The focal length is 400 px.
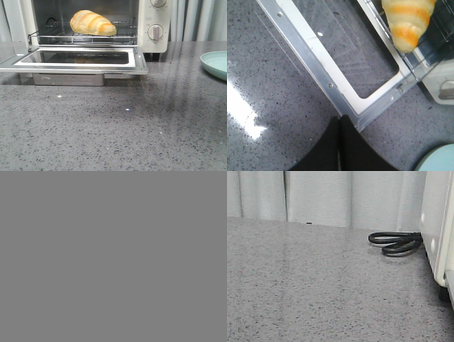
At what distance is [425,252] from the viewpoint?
58.3 centimetres

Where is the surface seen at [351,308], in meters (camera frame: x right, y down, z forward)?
(0.011, 0.053, 0.408)

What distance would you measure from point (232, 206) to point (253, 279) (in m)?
0.263

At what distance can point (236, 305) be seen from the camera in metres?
0.407

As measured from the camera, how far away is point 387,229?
69.7cm

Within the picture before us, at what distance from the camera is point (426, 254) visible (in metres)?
0.576

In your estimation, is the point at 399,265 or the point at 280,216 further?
the point at 280,216

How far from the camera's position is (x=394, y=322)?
1.258 ft

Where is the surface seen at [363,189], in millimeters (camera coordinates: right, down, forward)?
(40, -112, 679)

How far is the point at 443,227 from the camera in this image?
386mm

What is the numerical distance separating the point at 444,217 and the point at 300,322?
0.564 feet

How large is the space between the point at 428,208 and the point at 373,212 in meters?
0.196

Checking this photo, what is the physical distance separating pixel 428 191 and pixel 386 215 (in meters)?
0.176

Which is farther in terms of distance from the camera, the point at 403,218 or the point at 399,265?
the point at 403,218

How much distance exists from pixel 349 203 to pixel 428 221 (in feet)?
0.713

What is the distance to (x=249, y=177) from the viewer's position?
0.673 meters

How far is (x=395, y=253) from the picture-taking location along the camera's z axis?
566 millimetres

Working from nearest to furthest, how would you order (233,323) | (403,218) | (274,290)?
1. (233,323)
2. (274,290)
3. (403,218)

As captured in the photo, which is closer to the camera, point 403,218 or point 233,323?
point 233,323

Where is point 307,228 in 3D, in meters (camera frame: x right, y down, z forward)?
(-0.053, -0.044, 0.662)

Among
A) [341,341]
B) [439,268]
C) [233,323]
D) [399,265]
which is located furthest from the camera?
[399,265]

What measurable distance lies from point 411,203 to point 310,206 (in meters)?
0.168

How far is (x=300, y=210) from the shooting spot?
0.683 m
